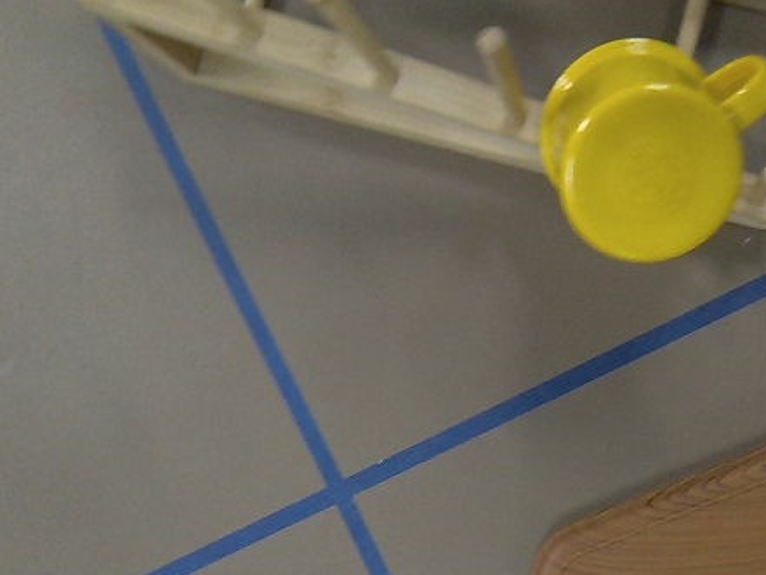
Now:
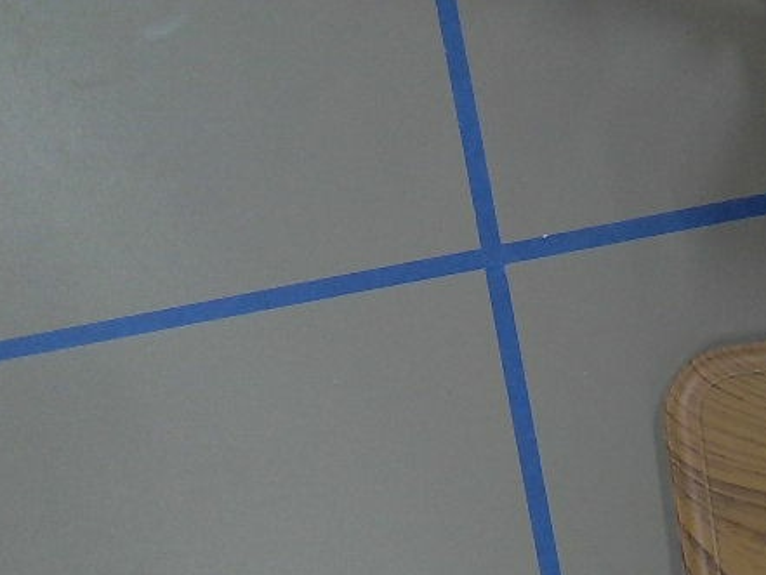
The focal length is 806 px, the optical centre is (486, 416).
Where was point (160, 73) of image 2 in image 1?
[12, 407]
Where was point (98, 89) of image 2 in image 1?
out of view
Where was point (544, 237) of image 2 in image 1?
[379, 463]
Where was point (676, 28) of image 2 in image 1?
[443, 242]
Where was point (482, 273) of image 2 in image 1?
[334, 509]
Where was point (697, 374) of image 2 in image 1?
[547, 560]
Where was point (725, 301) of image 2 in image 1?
[559, 479]
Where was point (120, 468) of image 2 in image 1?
out of view
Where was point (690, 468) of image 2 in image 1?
out of view
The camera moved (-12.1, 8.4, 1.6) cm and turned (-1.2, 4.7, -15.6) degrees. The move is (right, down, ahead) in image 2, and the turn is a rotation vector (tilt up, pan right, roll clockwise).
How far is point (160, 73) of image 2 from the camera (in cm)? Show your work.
Same point in image 1: (12, 407)
Lens distortion: small
Without the rotation = (12, 407) rotated by (1.2, -4.7, 15.6) degrees = (-58, 246)
Shift in x = -58 − 160 = -218 px
Pixels from centre = -58 − 486 = -544 px
Depth = (focal length × move right − pixels from centre × move ahead) / shift = (806 × (-12.1) − (-544) × 1.6) / (-218) = (-9752.6 − (-870.4)) / (-218) = -8882.2 / (-218) = 40.7 cm
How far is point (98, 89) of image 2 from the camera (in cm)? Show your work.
Same point in image 1: out of view, so can't triangulate
Estimated depth ≈ 40.8 cm
